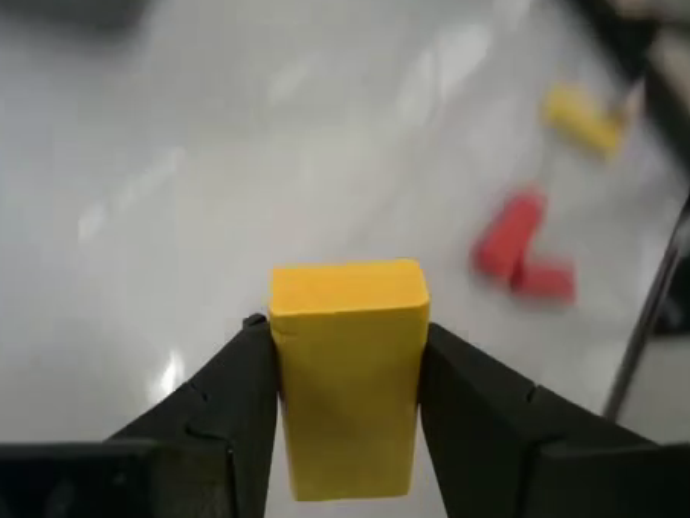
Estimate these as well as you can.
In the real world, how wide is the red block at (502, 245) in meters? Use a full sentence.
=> In reality, the red block at (502, 245) is 0.035 metres wide.
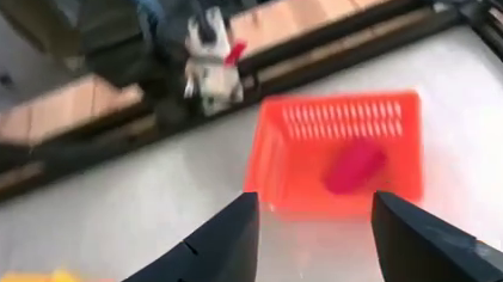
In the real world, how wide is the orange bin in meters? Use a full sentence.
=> In reality, the orange bin is 0.151 metres wide.
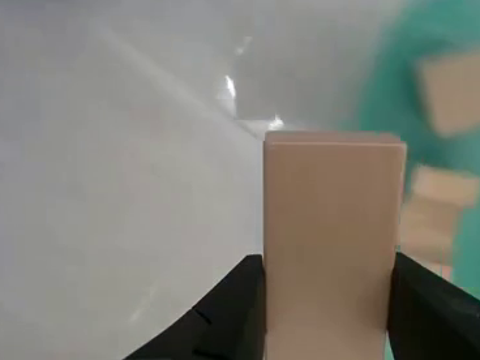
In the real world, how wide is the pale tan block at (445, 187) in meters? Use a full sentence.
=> In reality, the pale tan block at (445, 187) is 0.015 metres wide.
